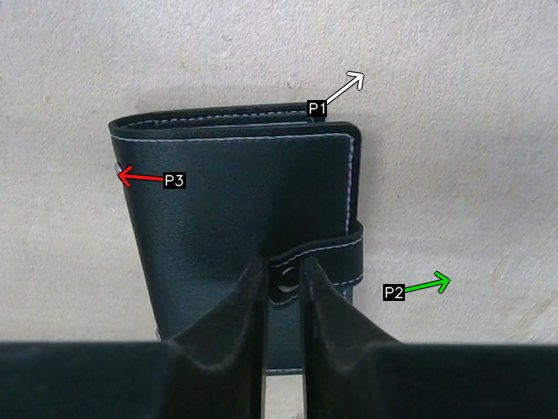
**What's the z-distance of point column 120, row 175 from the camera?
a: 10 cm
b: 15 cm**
b

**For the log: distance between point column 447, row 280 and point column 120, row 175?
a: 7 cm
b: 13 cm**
b

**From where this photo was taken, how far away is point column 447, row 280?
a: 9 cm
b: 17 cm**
b

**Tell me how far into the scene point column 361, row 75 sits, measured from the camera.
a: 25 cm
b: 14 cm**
b

